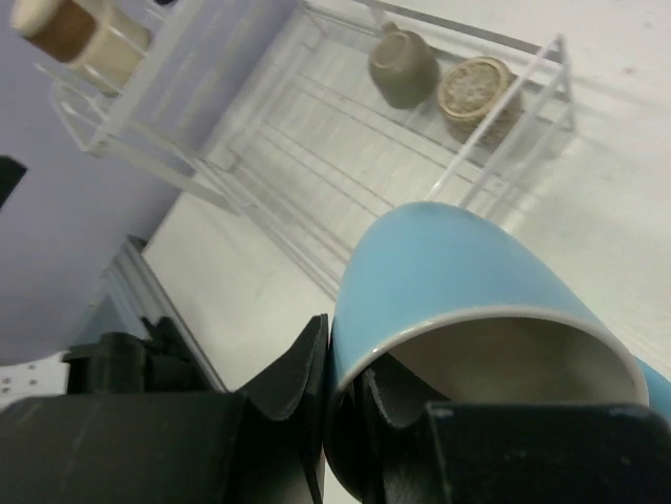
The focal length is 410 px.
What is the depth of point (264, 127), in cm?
60.6
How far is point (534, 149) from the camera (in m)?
0.400
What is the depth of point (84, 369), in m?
0.448
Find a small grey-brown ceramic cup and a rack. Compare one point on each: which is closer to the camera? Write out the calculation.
Small grey-brown ceramic cup: pixel (404, 70), depth ≈ 39.0 cm
Rack: pixel (306, 156), depth ≈ 55.0 cm
Compare the depths: 39.0 < 55.0
Closer to the camera: small grey-brown ceramic cup
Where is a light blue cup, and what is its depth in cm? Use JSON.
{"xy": [432, 268], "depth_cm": 11.6}
